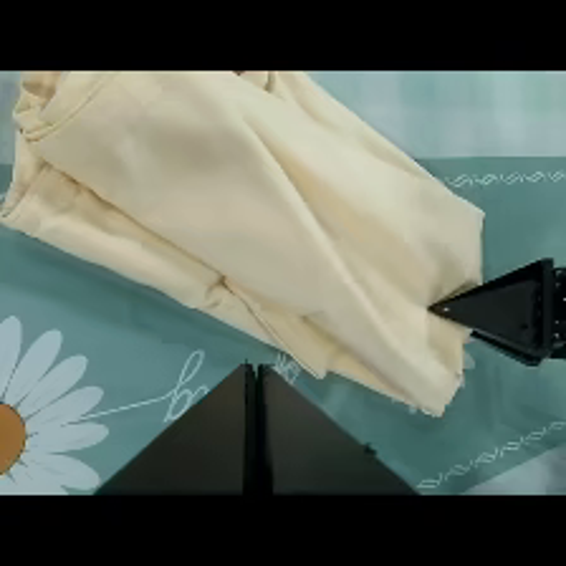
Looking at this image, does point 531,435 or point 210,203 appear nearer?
point 210,203

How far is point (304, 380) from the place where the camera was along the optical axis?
0.396 meters

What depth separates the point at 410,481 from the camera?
45.0cm

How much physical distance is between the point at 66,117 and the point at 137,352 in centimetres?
12.8

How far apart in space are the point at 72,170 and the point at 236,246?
0.094 meters

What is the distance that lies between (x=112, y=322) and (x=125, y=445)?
67mm

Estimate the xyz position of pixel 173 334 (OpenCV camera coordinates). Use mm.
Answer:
(-52, 24, 346)

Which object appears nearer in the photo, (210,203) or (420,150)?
(210,203)

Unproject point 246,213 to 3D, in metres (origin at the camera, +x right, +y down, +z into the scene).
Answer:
(-0.009, -0.043, 0.330)

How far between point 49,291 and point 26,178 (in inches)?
2.29

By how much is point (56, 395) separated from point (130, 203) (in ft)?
0.348

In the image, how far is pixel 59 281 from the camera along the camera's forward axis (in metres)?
0.312

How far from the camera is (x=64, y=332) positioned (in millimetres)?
312

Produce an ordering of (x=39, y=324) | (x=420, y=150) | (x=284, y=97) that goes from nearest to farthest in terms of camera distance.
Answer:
1. (x=39, y=324)
2. (x=284, y=97)
3. (x=420, y=150)

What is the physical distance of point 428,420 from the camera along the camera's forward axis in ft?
1.513

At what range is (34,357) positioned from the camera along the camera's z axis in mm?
304

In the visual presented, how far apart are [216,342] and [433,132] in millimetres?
249

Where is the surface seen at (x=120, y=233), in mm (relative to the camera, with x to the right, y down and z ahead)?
(-76, -31, 323)

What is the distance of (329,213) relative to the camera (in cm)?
35.2

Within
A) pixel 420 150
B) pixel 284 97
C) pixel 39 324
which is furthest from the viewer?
pixel 420 150

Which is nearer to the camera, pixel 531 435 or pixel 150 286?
pixel 150 286

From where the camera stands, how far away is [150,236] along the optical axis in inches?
13.01

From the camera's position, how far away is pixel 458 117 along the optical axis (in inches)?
19.28
